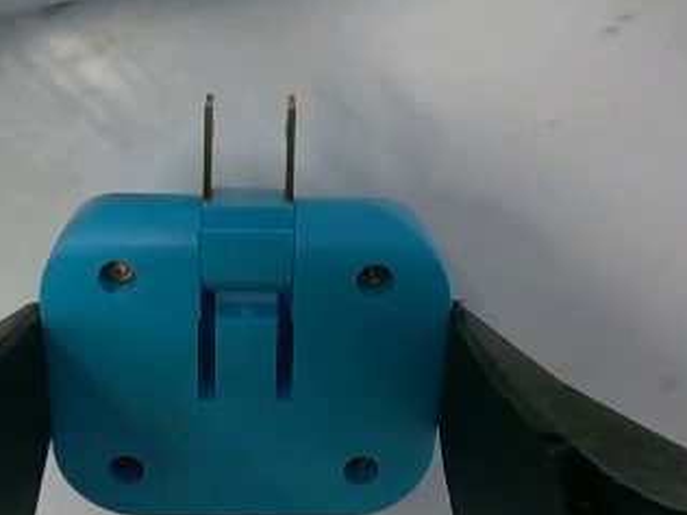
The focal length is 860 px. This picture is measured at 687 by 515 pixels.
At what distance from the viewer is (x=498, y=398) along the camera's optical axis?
10.6 centimetres

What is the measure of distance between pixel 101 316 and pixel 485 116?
8.2cm

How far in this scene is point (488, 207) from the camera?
0.564 ft

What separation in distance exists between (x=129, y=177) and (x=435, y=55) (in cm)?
6.5

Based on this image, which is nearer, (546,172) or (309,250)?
(309,250)

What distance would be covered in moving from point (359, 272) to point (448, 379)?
0.86 inches

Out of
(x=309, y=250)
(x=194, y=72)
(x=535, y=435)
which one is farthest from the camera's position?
(x=194, y=72)

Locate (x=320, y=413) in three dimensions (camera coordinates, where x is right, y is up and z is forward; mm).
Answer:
(-4, -25, 140)

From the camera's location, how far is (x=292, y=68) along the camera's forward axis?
0.164 m

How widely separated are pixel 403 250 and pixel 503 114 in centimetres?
4.9

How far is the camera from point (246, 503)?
14.6cm

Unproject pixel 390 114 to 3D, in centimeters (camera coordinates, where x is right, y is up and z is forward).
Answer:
(0.9, 2.8, 16.6)

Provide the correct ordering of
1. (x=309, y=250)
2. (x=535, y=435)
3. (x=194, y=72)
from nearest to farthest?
(x=535, y=435)
(x=309, y=250)
(x=194, y=72)

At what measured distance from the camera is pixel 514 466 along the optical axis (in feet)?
0.327

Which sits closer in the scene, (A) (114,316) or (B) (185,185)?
(A) (114,316)

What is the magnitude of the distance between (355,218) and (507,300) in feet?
0.189

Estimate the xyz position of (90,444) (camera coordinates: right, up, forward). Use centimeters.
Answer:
(-4.2, -3.1, 13.9)

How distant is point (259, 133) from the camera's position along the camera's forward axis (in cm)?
16.7

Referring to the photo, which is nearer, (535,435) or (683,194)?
(535,435)

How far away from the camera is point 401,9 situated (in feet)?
0.526

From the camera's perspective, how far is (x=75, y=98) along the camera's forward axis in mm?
165

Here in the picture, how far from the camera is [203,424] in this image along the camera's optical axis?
139 mm

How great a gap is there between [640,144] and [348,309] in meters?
0.072
